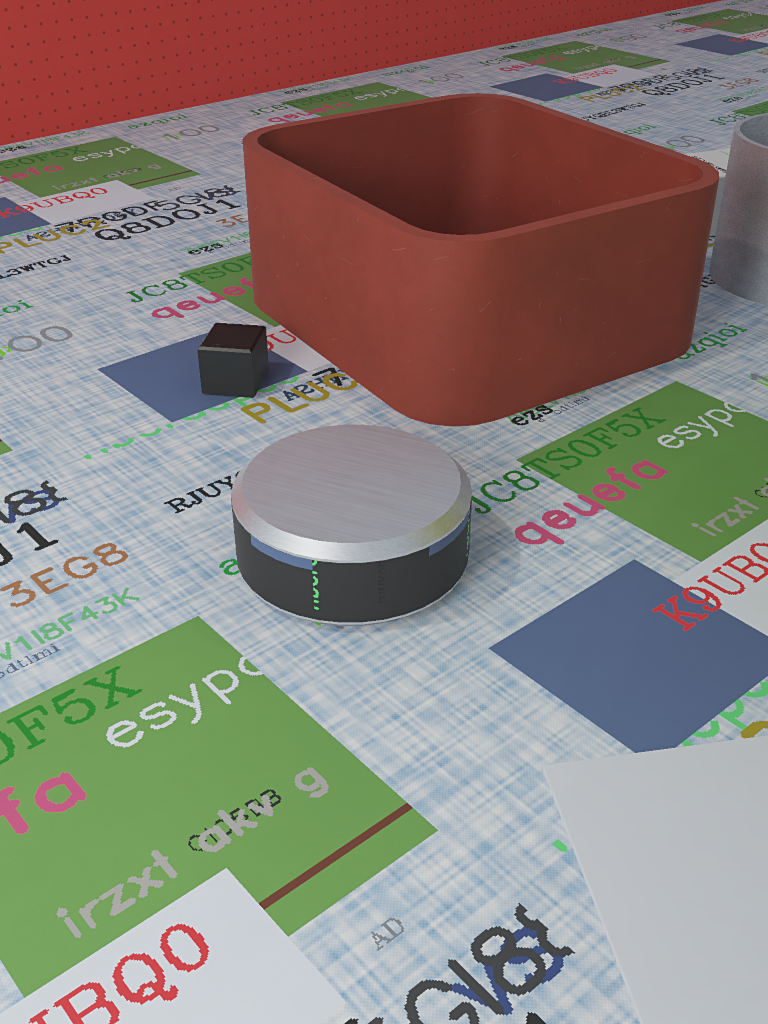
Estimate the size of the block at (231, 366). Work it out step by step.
Actual size: about 3.4 cm
Opposite edges: (230, 395), (235, 324)
Apparent size = sqrt((235 - 230)^2 + (395 - 324)^2) = 71 px
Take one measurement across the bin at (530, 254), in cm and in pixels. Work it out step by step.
Actual size: about 23.0 cm
Opposite edges: (252, 275), (707, 242)
Apparent size = sqrt((707 - 252)^2 + (275 - 242)^2) = 456 px
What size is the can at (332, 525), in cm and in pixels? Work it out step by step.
Actual size: about 8.1 cm
Opposite edges: (233, 525), (470, 525)
Apparent size = 470 - 233 = 237 px
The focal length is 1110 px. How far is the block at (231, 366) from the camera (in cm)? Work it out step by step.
Depth = focal length * actual size / apparent size = 1110 * 3.4 / 71 = 53.2 cm
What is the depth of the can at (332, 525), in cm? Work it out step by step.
Depth = focal length * actual size / apparent size = 1110 * 8.1 / 237 = 37.9 cm
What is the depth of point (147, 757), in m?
0.330
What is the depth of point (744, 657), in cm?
36.6
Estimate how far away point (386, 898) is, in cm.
28.9
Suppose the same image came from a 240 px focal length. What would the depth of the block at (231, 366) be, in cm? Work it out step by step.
Depth = focal length * actual size / apparent size = 240 * 3.4 / 71 = 11.5 cm
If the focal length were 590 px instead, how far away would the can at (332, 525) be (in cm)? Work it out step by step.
Depth = focal length * actual size / apparent size = 590 * 8.1 / 237 = 20.2 cm
